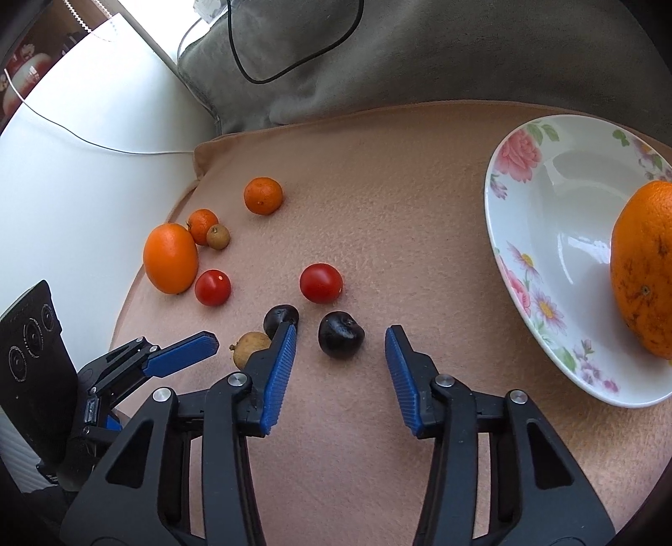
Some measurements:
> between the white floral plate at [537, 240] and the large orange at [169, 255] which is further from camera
large orange
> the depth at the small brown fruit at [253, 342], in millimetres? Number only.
138
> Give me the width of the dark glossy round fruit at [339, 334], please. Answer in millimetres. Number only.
24
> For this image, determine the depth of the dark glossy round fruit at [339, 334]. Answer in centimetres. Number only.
12.5
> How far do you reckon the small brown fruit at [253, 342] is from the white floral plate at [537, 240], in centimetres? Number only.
16.3
